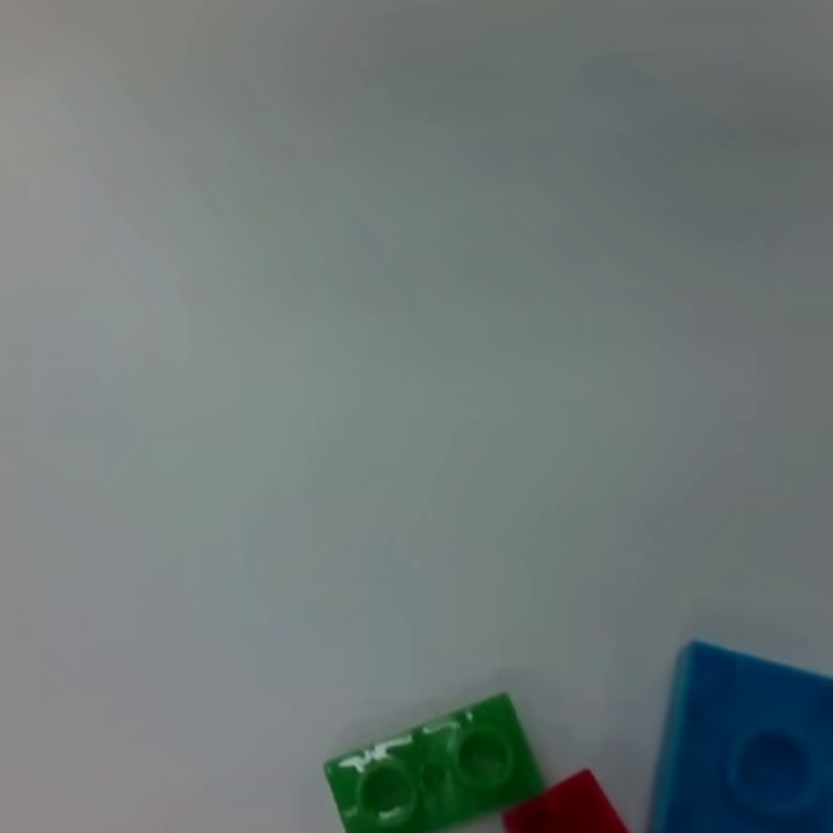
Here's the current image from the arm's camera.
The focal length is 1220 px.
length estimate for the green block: 3 centimeters
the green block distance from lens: 19 centimeters
